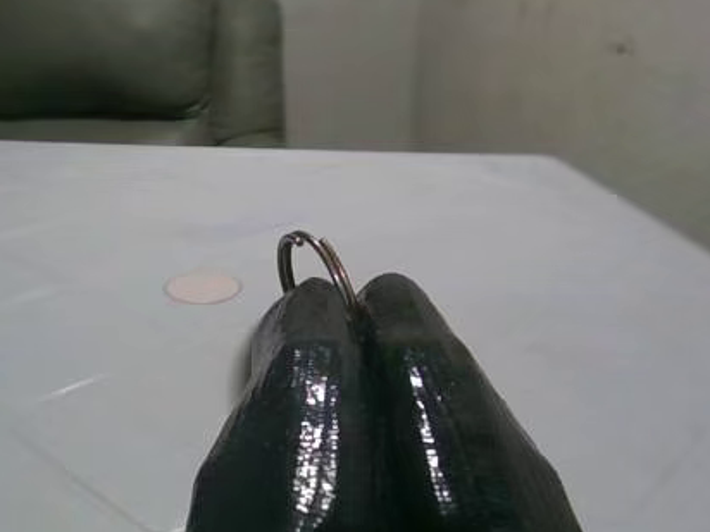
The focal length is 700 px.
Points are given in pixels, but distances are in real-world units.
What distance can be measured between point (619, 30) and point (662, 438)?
2.313 feet

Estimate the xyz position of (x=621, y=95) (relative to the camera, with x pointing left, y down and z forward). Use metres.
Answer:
(-0.323, -0.209, 0.891)

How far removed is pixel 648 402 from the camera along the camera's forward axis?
0.353 metres

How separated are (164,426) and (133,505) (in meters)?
0.051

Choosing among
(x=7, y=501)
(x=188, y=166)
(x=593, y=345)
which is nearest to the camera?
(x=7, y=501)

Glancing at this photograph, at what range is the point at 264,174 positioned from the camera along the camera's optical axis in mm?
802

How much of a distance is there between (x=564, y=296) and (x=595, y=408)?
0.133 metres

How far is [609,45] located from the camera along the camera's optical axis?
0.910 meters

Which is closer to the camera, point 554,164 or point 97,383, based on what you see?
point 97,383

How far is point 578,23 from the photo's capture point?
97.3cm

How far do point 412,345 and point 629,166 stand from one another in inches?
34.45

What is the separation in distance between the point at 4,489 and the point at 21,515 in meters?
0.018

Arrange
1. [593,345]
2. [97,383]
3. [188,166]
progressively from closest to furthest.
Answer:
[97,383]
[593,345]
[188,166]

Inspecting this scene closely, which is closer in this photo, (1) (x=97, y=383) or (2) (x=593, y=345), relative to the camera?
(1) (x=97, y=383)

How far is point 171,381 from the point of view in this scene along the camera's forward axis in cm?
33.2

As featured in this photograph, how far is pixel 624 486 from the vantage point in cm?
29.0

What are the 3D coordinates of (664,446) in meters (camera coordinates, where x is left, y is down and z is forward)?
(-0.134, 0.079, 0.318)

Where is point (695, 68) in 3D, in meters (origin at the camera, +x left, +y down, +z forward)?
(-0.375, -0.220, 0.815)

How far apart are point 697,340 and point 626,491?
16.6 cm

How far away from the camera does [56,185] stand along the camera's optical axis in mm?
738

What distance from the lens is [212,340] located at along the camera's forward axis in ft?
1.219

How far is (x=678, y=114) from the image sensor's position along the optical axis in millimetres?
830

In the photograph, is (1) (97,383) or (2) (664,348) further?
(2) (664,348)
